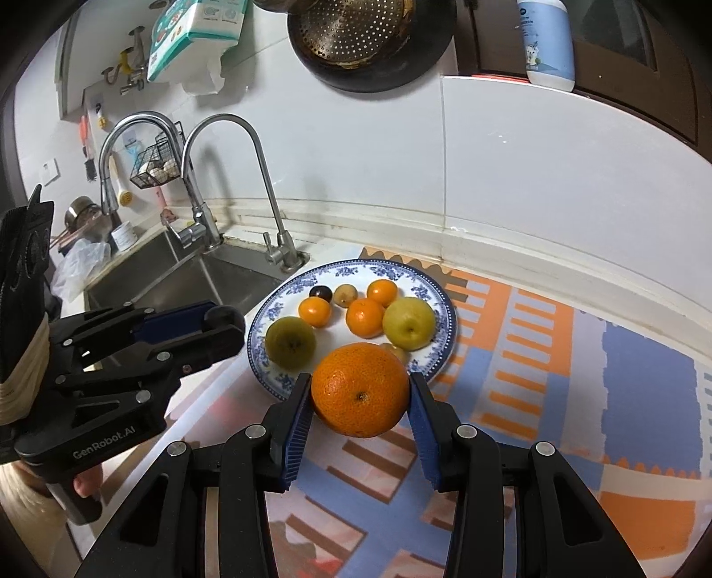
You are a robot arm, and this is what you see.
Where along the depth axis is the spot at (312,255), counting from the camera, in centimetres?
42.1 cm
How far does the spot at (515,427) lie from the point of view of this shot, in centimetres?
18.1 cm
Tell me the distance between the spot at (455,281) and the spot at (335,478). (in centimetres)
25.4 cm
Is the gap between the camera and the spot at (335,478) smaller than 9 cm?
Nope
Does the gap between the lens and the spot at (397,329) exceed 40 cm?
Nope
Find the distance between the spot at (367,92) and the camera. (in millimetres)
269 mm
